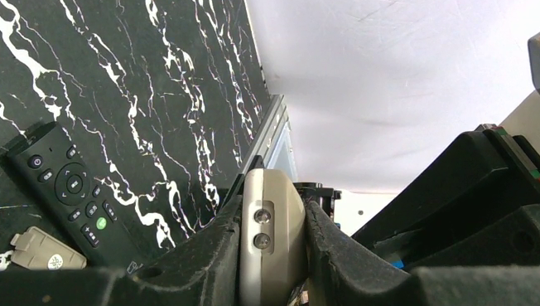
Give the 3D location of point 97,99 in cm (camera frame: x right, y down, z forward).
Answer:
(-13.8, -4.3, 29.1)

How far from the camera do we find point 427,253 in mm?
180

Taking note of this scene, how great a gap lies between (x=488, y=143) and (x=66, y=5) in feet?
0.936

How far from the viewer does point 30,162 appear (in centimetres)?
22.1

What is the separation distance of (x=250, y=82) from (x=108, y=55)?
0.322 m

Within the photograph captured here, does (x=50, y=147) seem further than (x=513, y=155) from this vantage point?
Yes

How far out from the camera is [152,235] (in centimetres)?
35.5

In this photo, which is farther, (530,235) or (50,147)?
(50,147)

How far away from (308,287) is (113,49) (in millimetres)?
277

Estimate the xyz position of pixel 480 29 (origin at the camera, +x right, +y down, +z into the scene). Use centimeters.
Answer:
(34.3, -20.1, 57.1)

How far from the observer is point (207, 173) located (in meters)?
0.463

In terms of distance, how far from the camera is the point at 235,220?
11.4 centimetres

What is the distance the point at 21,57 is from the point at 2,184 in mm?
81

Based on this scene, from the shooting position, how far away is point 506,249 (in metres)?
0.132

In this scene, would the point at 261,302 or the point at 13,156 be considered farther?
the point at 13,156

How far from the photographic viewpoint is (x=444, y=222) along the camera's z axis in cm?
16.8

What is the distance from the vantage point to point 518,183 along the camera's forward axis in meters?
0.141

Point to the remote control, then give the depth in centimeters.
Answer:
(74, 196), 25.1 centimeters
